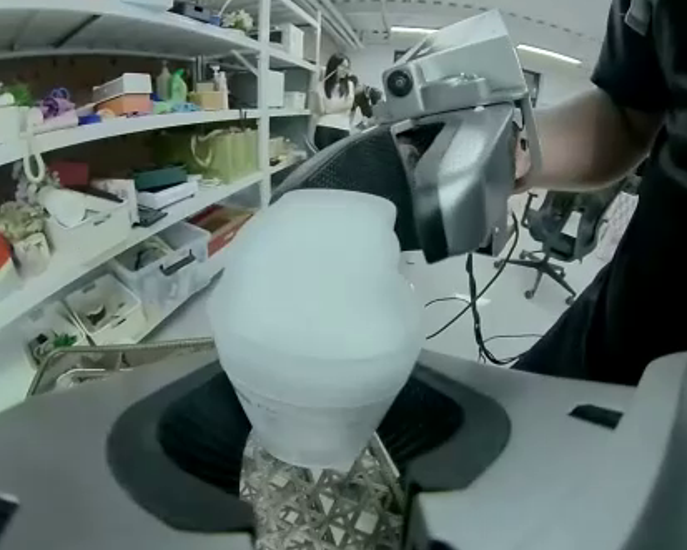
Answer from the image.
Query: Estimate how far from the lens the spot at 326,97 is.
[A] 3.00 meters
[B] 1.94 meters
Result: B
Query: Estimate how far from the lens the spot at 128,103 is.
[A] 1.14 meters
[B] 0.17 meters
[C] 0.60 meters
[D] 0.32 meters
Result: C
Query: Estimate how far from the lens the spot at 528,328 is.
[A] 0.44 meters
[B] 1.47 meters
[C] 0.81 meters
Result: B
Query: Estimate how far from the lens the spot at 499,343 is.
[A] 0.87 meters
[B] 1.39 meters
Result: B
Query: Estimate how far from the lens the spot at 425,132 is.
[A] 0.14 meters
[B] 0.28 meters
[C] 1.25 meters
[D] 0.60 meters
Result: A
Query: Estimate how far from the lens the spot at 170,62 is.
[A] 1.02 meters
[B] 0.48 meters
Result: A
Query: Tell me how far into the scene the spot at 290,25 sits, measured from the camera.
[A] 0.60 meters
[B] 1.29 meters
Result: B
